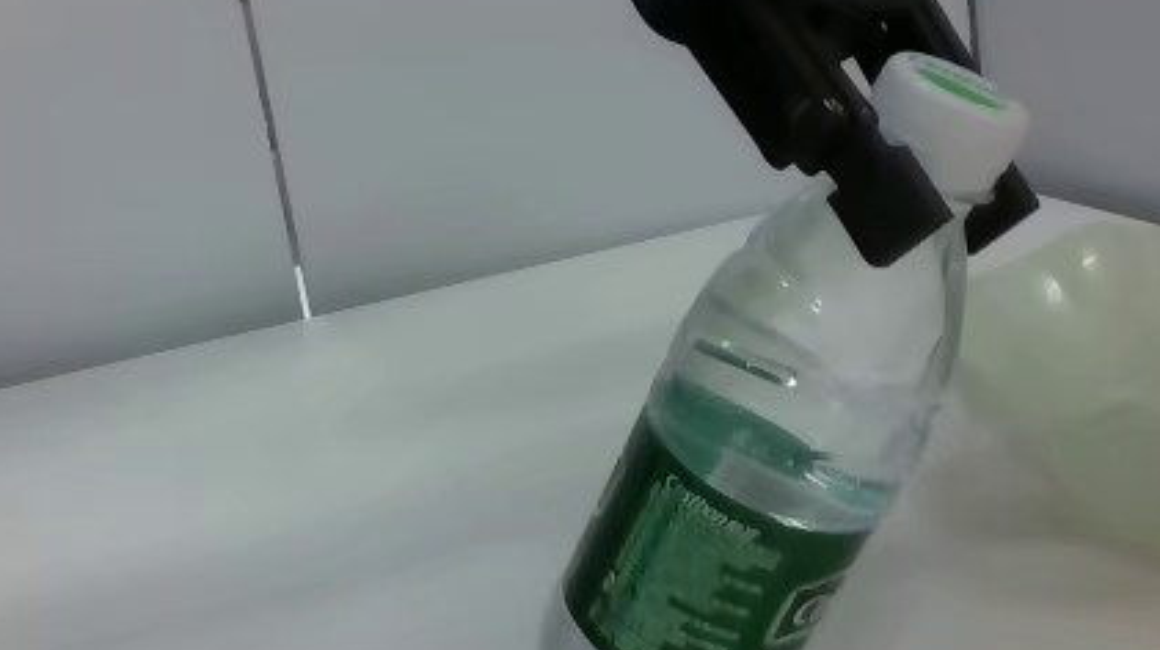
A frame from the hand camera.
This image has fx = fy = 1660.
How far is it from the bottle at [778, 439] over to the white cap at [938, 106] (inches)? Roughly 3.1 in.
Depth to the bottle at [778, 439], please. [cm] Roughly 35.8 cm.
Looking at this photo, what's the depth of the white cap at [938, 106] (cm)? Roughly 35.1 cm.
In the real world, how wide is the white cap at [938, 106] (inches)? Roughly 1.3 in.
